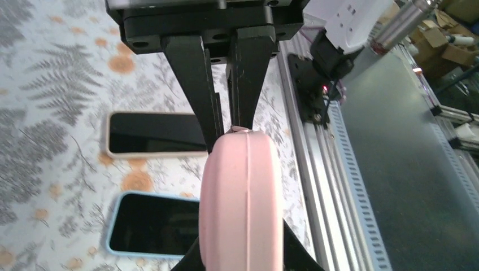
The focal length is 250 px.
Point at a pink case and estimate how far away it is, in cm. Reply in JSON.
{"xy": [242, 191], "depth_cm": 6.4}
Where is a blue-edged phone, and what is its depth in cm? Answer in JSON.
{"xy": [153, 225], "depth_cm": 30.3}
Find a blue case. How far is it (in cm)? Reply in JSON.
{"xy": [120, 253], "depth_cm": 27.6}
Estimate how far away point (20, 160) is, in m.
0.293
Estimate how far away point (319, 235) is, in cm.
39.7
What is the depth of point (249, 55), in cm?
12.1
